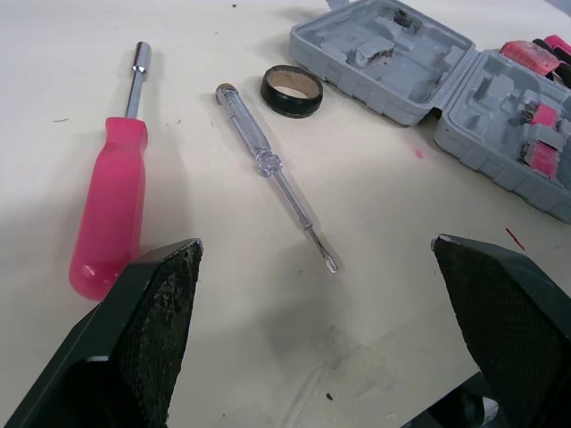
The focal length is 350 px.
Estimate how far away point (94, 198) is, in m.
0.122
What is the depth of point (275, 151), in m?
0.185
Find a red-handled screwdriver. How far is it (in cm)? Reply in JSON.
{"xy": [110, 229], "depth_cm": 11.6}
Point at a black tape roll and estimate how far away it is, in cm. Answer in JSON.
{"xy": [280, 76], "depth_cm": 21.6}
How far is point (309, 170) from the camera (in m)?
0.183
